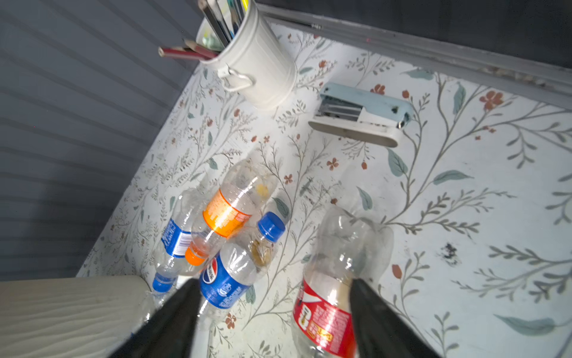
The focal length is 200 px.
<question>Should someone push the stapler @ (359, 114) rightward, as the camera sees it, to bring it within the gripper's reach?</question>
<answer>No</answer>
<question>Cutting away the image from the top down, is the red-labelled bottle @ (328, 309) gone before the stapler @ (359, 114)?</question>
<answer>No</answer>
